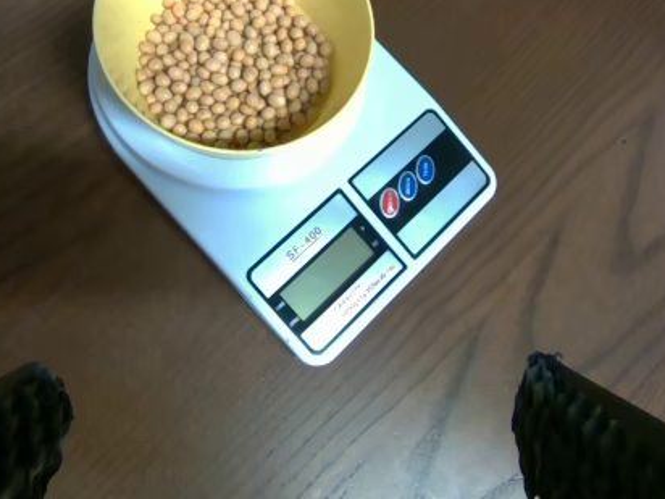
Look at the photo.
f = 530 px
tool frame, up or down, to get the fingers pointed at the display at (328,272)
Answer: down
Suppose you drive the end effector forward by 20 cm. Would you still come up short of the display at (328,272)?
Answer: No.
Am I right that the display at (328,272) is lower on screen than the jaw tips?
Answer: No.
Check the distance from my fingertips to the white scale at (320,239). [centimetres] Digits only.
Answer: 17.6
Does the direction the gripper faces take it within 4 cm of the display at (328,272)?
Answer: No.
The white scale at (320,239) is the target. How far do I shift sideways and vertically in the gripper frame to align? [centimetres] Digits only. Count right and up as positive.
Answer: (1.4, -6.0)
